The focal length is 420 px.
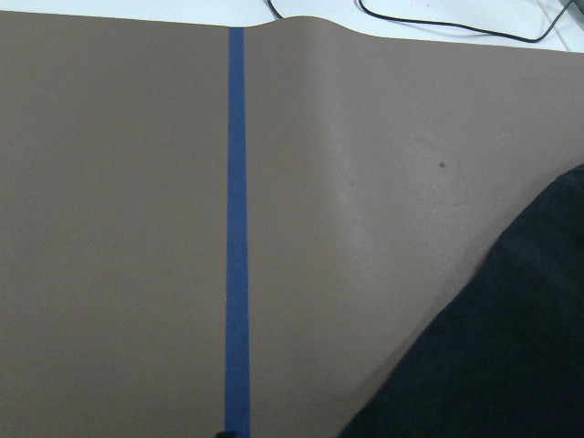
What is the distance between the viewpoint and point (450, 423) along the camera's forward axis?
17.7cm

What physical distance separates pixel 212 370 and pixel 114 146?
131 millimetres

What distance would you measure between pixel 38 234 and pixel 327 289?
0.451 feet

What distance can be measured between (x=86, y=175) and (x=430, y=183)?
187 mm

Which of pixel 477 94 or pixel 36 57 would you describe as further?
pixel 477 94

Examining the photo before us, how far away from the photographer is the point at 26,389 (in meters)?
0.16

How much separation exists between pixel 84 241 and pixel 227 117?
0.10 meters

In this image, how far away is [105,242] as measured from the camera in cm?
20.0

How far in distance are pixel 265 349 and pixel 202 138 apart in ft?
0.40

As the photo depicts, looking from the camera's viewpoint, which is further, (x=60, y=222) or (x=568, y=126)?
(x=568, y=126)

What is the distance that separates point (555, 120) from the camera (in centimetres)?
28.8

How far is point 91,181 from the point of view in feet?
0.71

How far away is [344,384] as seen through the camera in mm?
181

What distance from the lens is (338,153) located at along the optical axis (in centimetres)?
24.7

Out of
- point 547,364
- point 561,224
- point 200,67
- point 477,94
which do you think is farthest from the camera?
point 477,94

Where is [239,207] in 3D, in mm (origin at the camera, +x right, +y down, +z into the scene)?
(-27, -7, 219)

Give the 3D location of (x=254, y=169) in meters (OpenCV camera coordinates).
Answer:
(-0.021, -0.029, 0.233)

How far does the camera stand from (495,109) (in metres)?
0.28

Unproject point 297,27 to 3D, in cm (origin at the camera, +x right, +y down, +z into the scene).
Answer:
(0.4, -13.6, 29.8)

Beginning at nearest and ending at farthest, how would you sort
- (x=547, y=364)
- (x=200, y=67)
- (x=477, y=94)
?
1. (x=547, y=364)
2. (x=200, y=67)
3. (x=477, y=94)

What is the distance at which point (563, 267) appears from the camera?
8.83 inches

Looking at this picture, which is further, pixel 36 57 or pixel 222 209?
pixel 36 57

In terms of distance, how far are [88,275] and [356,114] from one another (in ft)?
0.58
